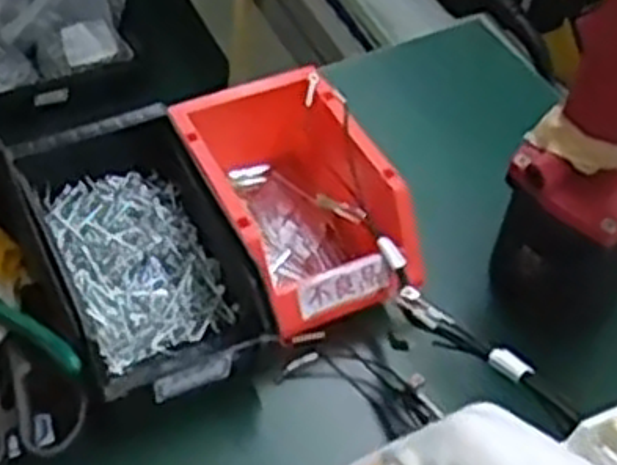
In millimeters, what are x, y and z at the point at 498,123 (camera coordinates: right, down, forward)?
(152, -88, 837)

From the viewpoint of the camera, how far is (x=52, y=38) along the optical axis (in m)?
1.63

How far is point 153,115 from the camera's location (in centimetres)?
63.8

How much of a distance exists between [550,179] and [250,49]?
3.962ft

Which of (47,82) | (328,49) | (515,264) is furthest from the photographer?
(47,82)

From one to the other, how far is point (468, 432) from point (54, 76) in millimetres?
1444

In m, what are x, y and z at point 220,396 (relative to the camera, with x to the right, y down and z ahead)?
(-0.051, 0.095, 0.599)

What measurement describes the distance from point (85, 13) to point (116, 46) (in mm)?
77

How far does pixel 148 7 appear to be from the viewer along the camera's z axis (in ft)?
5.91

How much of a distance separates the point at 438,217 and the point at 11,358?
0.42 metres

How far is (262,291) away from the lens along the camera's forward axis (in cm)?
56.7

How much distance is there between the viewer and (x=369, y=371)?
615 mm

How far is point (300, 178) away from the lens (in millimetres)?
728

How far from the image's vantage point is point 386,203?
62.5 cm

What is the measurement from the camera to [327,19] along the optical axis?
4.835ft

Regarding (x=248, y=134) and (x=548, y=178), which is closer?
(x=548, y=178)

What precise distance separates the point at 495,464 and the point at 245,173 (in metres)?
0.42

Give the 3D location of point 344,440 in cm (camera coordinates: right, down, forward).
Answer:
(2.0, 12.0, 60.7)

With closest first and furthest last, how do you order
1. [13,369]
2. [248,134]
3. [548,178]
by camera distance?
1. [13,369]
2. [548,178]
3. [248,134]

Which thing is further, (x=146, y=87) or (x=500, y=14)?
(x=146, y=87)

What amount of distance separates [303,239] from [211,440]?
0.495 feet

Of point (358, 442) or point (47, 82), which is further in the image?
point (47, 82)

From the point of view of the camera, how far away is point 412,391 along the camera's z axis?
0.60m
